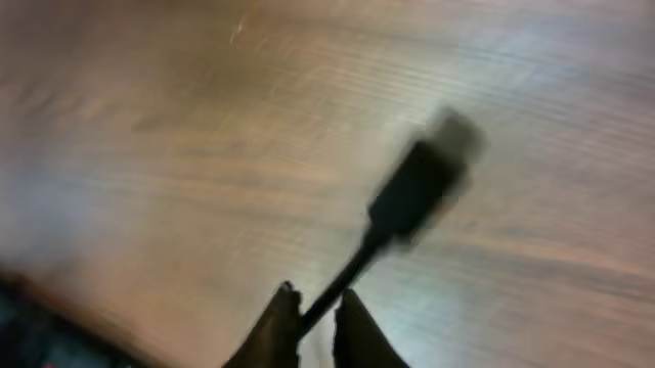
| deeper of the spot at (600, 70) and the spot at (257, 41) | spot at (257, 41) |
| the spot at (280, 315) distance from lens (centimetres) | 7.4 |
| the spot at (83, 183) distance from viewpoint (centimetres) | 28.4 |
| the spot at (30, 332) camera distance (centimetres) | 28.7 |
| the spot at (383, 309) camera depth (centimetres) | 20.8 |
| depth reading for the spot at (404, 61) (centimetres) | 18.5 |
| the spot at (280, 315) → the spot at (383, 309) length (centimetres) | 15.1 |
